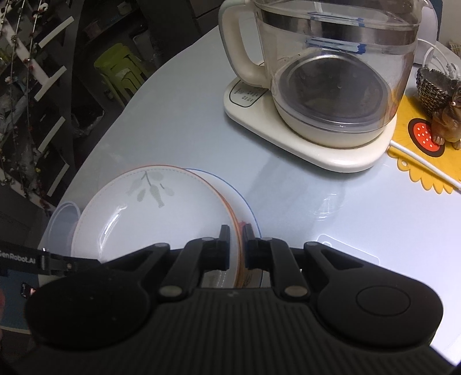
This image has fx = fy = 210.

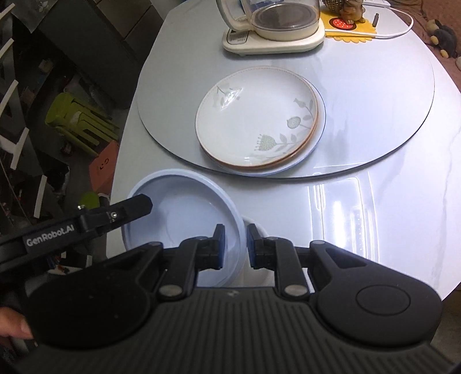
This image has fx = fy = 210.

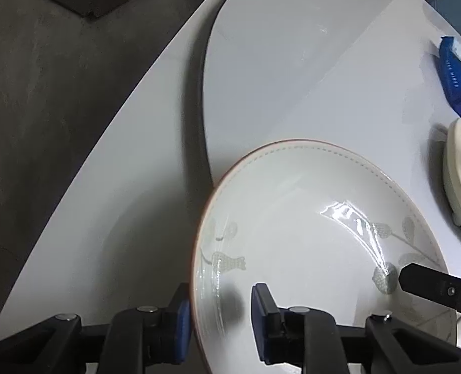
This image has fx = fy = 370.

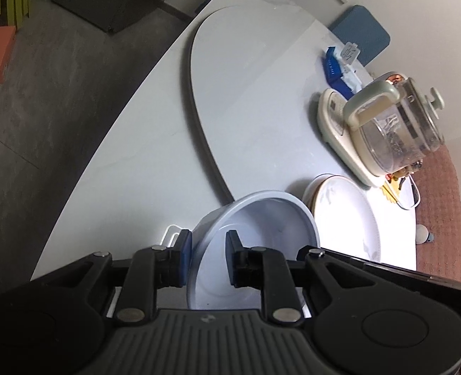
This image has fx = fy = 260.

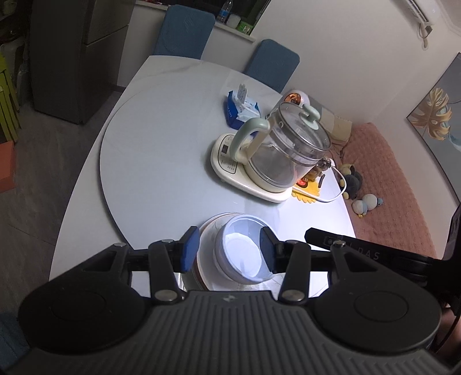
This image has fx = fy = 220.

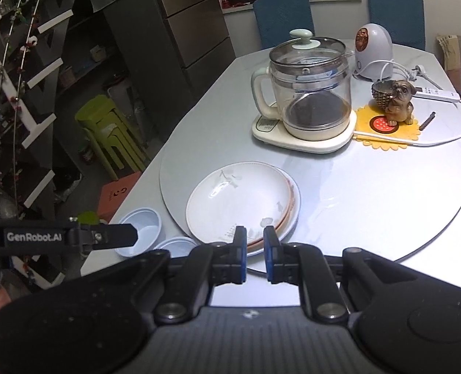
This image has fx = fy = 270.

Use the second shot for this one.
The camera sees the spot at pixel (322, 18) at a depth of forty centimetres.
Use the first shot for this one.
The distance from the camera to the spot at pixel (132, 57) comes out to one hundred twenty-seven centimetres.
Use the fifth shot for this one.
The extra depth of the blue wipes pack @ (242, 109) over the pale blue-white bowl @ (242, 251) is twenty-seven centimetres.
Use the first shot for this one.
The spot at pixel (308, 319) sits four centimetres from the camera.
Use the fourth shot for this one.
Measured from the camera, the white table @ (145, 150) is thirty-two centimetres away.
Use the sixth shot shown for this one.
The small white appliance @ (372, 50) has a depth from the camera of sixty centimetres.
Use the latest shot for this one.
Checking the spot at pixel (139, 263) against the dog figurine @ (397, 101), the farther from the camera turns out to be the dog figurine @ (397, 101).
